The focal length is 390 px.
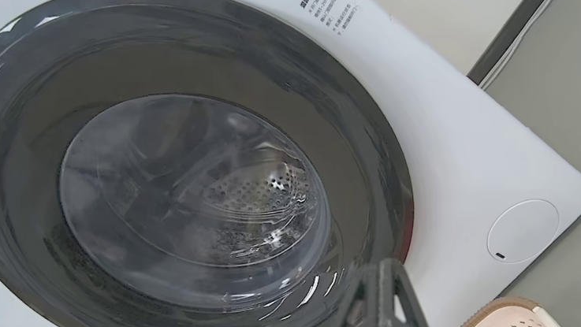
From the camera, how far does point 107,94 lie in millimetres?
389

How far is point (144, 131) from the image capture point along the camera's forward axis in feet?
1.461

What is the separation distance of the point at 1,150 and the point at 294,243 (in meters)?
0.307

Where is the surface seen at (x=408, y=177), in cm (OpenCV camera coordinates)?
(12.4, 1.5, 39.3)

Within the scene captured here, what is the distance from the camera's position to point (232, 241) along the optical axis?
530 millimetres

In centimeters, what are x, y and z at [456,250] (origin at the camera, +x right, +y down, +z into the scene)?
(22.3, 11.8, 48.2)

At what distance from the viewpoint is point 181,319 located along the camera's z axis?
54.0cm

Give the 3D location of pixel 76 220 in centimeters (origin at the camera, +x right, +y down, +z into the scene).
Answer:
(-23.9, 6.6, 48.2)

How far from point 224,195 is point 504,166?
1.133 ft

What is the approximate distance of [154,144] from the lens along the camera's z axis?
459mm

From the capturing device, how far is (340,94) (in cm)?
36.0

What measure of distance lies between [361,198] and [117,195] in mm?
285

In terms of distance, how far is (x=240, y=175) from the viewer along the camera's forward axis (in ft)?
1.597

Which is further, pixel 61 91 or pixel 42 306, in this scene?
pixel 42 306

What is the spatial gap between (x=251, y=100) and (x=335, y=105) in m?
0.078

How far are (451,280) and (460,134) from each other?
0.227m

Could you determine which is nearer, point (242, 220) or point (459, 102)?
point (459, 102)

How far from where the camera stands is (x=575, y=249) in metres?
0.461

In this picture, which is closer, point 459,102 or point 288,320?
point 459,102

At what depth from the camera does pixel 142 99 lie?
0.418 m

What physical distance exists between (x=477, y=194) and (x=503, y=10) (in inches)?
22.00
